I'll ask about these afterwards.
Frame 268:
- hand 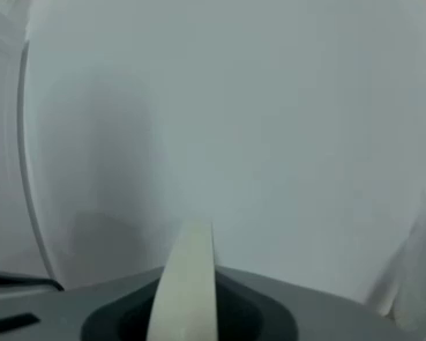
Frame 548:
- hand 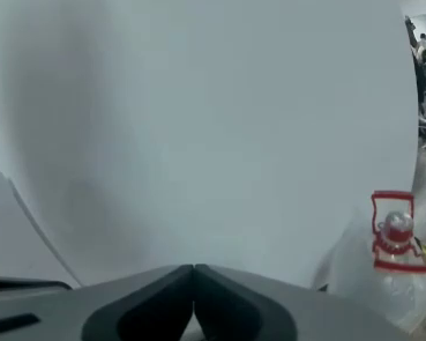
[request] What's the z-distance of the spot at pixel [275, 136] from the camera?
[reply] Roughly 0.324m
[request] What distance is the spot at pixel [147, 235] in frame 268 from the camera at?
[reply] Roughly 0.214m
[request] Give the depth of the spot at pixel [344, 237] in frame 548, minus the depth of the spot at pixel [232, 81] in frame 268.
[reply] 0.233m
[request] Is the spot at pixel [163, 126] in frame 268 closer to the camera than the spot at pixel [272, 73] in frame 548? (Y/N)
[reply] Y
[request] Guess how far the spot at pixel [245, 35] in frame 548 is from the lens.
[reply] Roughly 0.262m
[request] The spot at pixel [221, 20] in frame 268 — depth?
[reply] Roughly 0.204m
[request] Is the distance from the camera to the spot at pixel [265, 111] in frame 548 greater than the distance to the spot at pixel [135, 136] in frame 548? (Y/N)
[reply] Y
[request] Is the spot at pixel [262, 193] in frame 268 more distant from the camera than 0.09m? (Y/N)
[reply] Y
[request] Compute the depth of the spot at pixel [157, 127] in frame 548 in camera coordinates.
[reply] Roughly 0.269m
